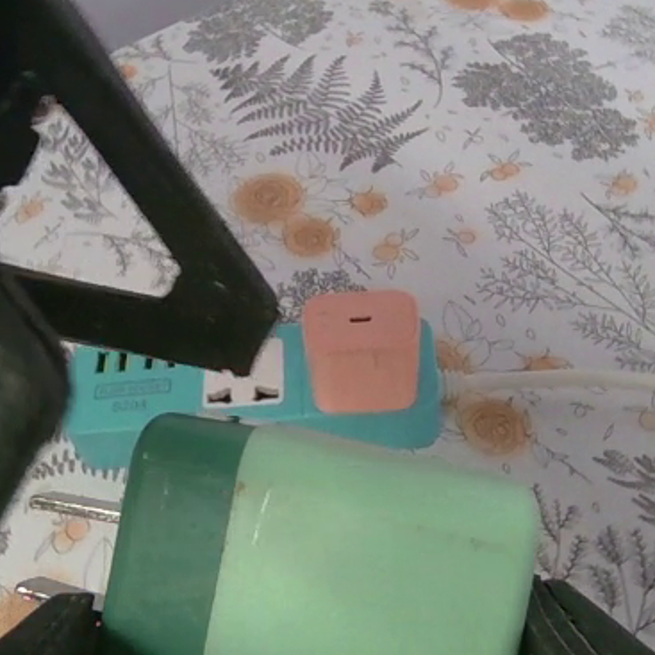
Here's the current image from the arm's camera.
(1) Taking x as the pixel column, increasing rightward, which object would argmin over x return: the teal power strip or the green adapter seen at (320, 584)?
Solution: the teal power strip
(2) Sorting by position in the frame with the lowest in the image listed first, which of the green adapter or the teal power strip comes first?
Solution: the green adapter
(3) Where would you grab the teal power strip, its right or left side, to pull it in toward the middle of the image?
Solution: right
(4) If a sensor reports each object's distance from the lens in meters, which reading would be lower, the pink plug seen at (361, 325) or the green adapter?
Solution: the green adapter
